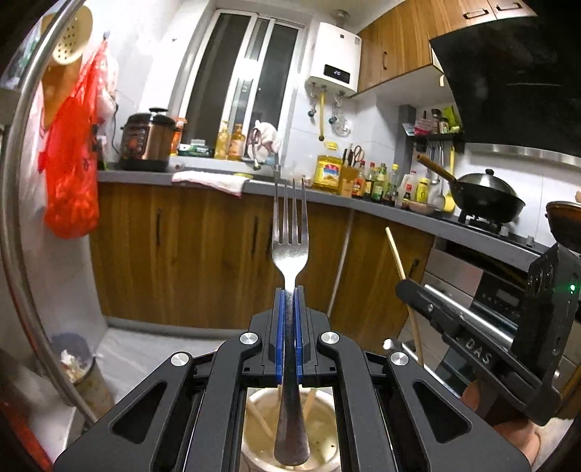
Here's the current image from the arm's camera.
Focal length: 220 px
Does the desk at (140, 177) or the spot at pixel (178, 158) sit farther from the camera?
That's the spot at pixel (178, 158).

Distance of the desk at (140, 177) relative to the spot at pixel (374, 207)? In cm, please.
About 92.2 cm.

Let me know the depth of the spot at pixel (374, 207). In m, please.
The camera is 0.826 m from the spot at pixel (374, 207).

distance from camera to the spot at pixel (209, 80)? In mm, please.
1236 mm from the camera.

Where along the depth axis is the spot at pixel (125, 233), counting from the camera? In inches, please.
Looks like 29.4 in.

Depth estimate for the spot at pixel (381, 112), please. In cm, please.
I'd estimate 124.5 cm.

